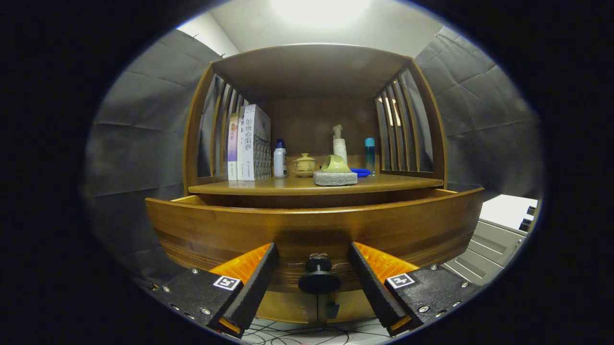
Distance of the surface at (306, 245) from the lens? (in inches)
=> 5.7 in.
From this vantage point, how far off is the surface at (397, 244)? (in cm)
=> The surface at (397, 244) sits about 14.6 cm away.
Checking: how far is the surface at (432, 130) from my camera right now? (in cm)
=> Around 25.2 cm.
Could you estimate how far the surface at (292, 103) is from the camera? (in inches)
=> Its depth is about 22.6 in.
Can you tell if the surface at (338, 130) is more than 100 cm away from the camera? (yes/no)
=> no
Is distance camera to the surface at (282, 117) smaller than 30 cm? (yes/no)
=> no
